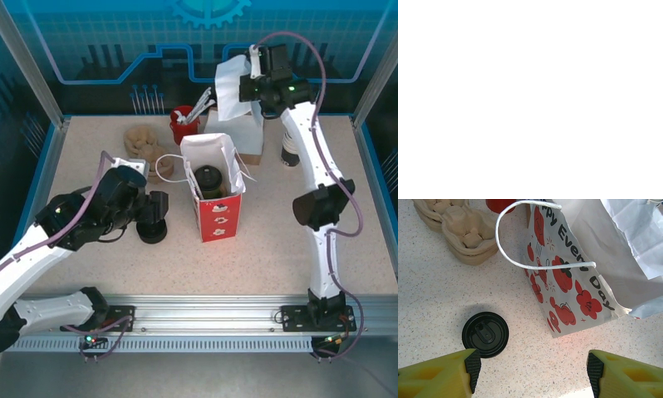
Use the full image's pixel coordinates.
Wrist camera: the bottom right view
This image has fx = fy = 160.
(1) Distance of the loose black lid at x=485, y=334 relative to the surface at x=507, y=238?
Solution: Somewhere around 0.278 metres.
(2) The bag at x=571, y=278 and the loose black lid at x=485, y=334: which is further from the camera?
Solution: Probably the loose black lid.
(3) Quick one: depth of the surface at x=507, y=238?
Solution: Around 0.458 metres.
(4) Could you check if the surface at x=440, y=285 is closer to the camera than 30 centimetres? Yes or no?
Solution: No.
